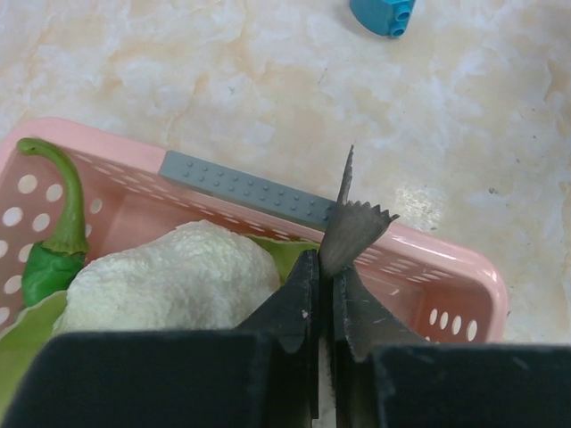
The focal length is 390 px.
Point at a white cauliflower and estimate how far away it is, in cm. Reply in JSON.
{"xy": [190, 281], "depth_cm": 15.4}
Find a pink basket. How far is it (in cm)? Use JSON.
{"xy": [450, 276], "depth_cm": 15.4}
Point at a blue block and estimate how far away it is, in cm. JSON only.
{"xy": [390, 24], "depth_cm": 23.9}
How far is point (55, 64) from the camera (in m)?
0.248
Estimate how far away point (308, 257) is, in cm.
14.0
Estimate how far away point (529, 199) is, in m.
0.235
